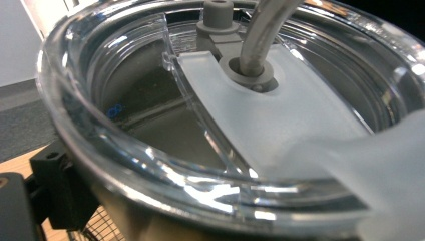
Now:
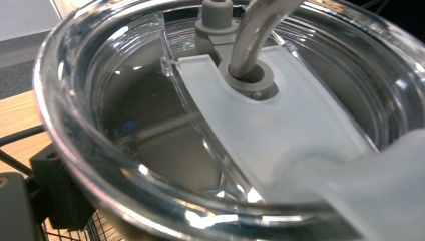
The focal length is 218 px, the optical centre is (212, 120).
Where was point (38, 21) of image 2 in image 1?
[34, 68]
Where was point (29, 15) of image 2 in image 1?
[26, 63]
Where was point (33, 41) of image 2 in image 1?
[27, 87]
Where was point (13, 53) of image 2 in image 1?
[7, 98]
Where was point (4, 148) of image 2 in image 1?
hidden
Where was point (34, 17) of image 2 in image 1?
[31, 65]
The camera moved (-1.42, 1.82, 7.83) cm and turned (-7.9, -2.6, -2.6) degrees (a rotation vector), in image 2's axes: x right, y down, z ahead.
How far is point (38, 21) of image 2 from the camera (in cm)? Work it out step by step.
Same point in image 1: (34, 68)
Lens distortion: small
With the camera's turn undone = (34, 68) rotated by (7.9, 2.6, 2.6) degrees = (46, 29)
Parallax in x = 46 - 38 = 8 px, too small to triangulate
Depth by eye: about 129.0 cm
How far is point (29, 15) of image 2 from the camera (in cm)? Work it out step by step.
Same point in image 1: (26, 63)
Lens distortion: small
With the camera's turn undone = (26, 63) rotated by (7.9, 2.6, 2.6) degrees = (37, 24)
Parallax in y = 24 - 15 = 9 px, too small to triangulate
Depth by eye: about 124.8 cm
